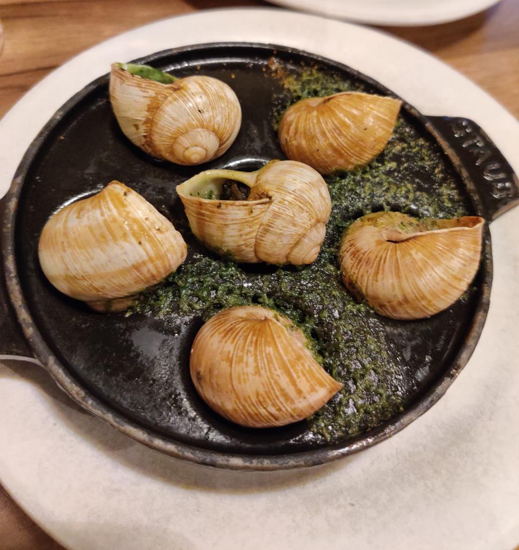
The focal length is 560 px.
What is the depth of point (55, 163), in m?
0.18
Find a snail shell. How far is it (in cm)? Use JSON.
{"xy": [263, 214], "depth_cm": 15.8}
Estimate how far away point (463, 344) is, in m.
0.17
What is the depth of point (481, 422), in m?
0.18
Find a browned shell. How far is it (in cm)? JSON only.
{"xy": [258, 368], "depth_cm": 14.3}
